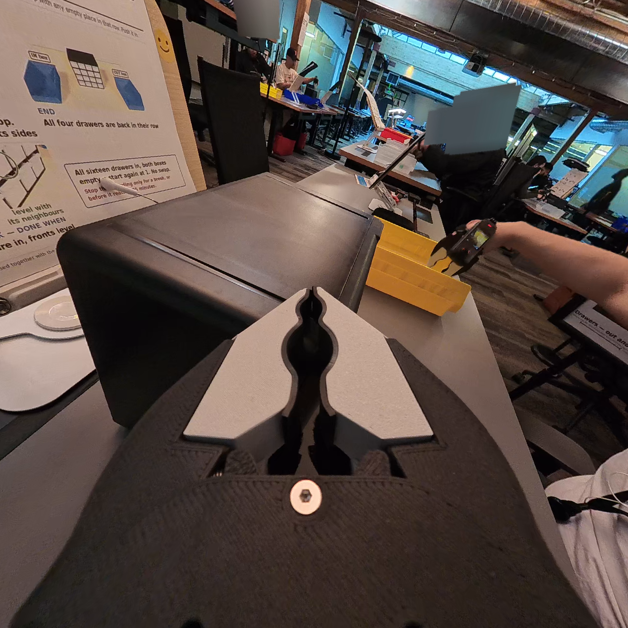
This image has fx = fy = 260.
Which is at less depth: the point at (565,364) or the point at (583,519)?
[A] the point at (583,519) [B] the point at (565,364)
=> [A]
How far is the point at (55,433) from where the picture was taken?
[A] 3.3 inches [B] 5.6 inches [C] 9.7 inches [D] 16.6 inches
=> [C]
Is it more than 5 inches from the camera to the point at (153,183)?
[A] Yes [B] No
=> [A]
Estimate the real-world distance between the point at (565,364) and the point at (206,268).
[A] 41.9 inches [B] 63.7 inches
=> [A]
At what distance from the camera does the point at (443,289) appear?
[A] 23.0 inches [B] 38.7 inches [C] 64.9 inches
=> [A]
So how far away from us is the point at (296,78) in this picture?
[A] 153.1 inches [B] 305.6 inches
=> [A]
What is the direct line distance between the point at (583,519) and the point at (55,433)?
[A] 41.3 inches [B] 26.8 inches [C] 17.4 inches
=> [B]
Give the depth of the point at (206,268) relative to the camera.
[A] 5.9 inches [B] 1.0 inches [C] 1.8 inches [D] 3.3 inches
=> [A]
